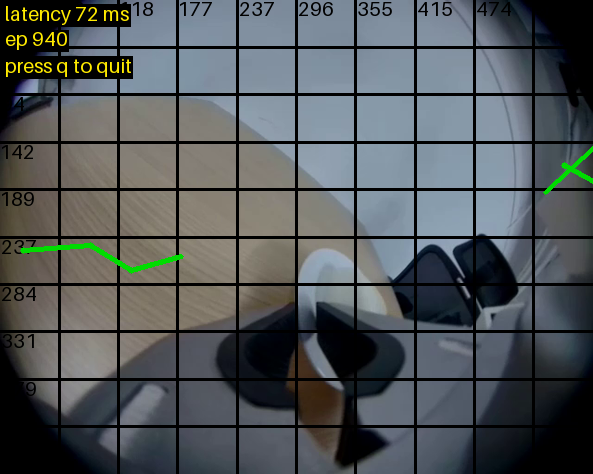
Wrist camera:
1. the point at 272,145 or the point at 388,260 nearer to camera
Between the point at 272,145 and the point at 388,260, the one more in the foreground is the point at 272,145.
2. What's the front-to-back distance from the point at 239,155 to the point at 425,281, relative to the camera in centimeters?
Along the depth axis, the point at 425,281 lies beyond the point at 239,155 by 24.7 centimetres.
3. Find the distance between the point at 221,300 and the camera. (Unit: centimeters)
Seen from the camera, the point at 221,300 lies at a depth of 10.3 centimetres.
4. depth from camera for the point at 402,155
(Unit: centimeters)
The distance from the camera to the point at 402,155 is 49.8 centimetres.
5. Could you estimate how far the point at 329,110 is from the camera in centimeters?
The depth of the point at 329,110 is 42.0 centimetres.
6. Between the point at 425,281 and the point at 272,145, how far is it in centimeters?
The distance from the point at 272,145 to the point at 425,281 is 92.0 centimetres.
